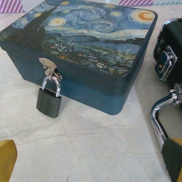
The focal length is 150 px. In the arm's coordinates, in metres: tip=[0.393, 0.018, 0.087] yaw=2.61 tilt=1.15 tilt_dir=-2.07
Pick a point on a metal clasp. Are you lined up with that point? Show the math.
Metal clasp: pixel (47, 64)
Going straight down, the gripper lands at: (94, 173)
Error right in the image ≈ -0.047 m
Error up in the image ≈ 0.096 m
Image right, in the arm's axes = (cos(yaw), sin(yaw)) = (cos(2.61), sin(2.61)) = (-0.862, 0.507)
Image up, in the arm's axes = (-sin(yaw), cos(yaw)) = (-0.507, -0.862)
Move = error right × image right + error up × image up = -0.047 × (-0.862, 0.507) + 0.096 × (-0.507, -0.862) = (-0.008, -0.107) m
Goal = tip + move = (0.393, 0.018) + (-0.008, -0.107) = (0.385, -0.089) m
Length of the move = √((-0.008)² + (-0.107)²) = 0.107 m
Lined up (within 0.02 m)? 0.107 ≥ 0.02, so no
